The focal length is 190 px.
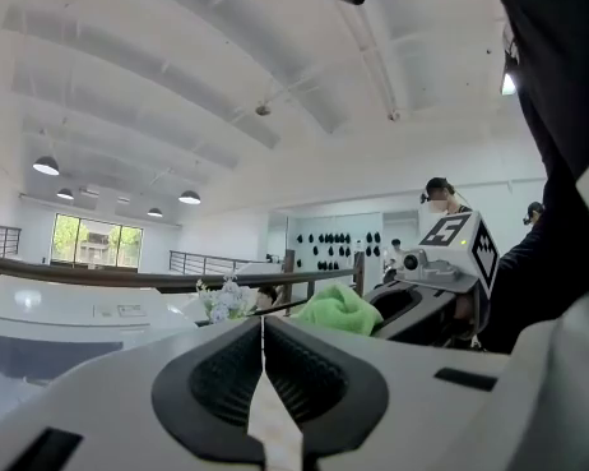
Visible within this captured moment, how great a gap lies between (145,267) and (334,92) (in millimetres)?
6270

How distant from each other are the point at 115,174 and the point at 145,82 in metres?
2.886

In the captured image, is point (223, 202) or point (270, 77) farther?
point (223, 202)

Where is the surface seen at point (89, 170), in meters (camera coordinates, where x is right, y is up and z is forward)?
(-5.033, 1.609, 3.034)

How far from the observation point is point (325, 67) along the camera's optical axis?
201.9 centimetres

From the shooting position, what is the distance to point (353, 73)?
2.077m

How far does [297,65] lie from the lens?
6.597ft

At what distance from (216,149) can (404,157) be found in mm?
3699

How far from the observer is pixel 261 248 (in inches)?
171.99

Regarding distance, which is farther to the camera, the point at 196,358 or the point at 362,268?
the point at 362,268

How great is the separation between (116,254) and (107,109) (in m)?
4.000

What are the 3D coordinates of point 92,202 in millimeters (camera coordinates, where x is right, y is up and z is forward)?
(-5265, 832, 3379)

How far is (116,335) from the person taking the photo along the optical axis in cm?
20.2

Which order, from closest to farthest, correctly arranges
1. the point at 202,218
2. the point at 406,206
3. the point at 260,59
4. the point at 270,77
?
the point at 260,59
the point at 270,77
the point at 406,206
the point at 202,218

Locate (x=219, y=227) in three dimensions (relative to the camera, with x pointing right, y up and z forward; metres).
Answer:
(-1.965, 0.195, 4.841)

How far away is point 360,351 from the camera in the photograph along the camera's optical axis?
73 mm

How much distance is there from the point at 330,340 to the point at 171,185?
584.3cm

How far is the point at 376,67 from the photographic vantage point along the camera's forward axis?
5.783 ft

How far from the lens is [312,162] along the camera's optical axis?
3457mm

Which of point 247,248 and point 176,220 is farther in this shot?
point 176,220

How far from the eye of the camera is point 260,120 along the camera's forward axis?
122.94 inches

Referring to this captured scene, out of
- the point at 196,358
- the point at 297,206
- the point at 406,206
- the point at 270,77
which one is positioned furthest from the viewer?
the point at 406,206

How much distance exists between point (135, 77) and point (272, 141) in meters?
2.721
